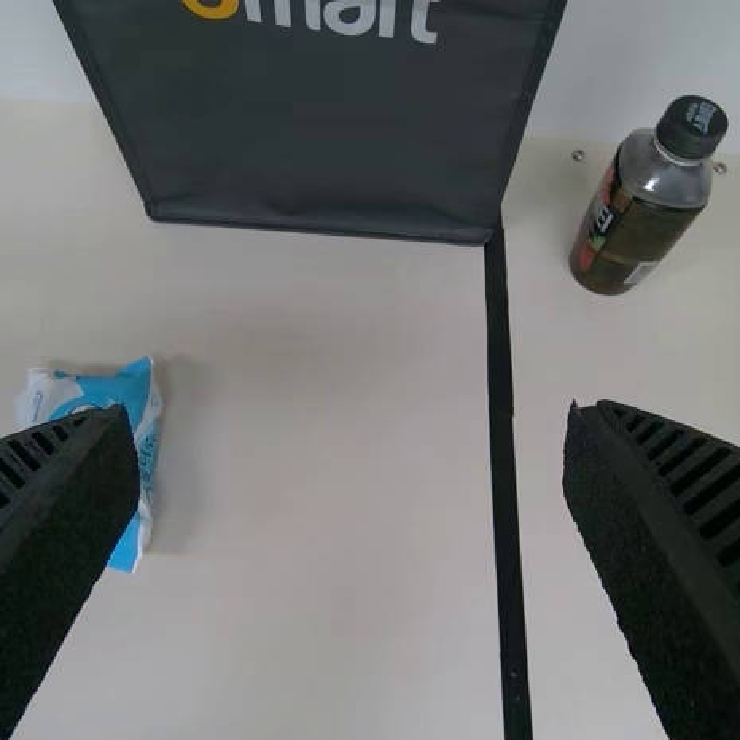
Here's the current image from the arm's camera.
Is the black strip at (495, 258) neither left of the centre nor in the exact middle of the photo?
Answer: yes
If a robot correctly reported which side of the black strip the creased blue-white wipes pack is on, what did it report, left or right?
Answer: left
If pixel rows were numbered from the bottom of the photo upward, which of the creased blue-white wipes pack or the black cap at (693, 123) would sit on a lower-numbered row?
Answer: the creased blue-white wipes pack
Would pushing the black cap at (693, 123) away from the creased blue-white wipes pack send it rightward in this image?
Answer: yes
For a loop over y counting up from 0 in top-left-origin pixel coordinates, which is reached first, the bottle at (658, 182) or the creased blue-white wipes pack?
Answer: the bottle
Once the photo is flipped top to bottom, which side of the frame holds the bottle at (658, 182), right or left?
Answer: right
